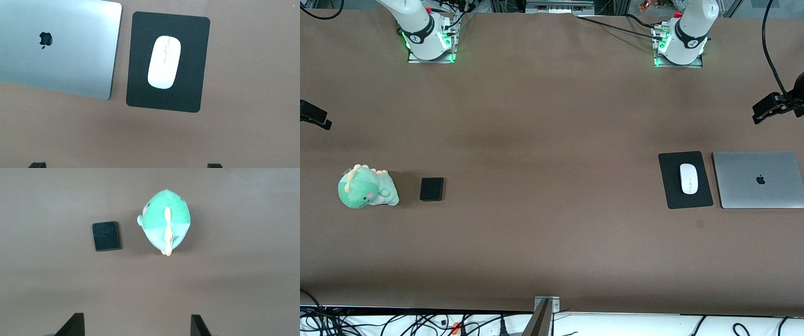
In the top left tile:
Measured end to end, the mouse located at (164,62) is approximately 115 millimetres.
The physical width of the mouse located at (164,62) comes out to 58 millimetres.
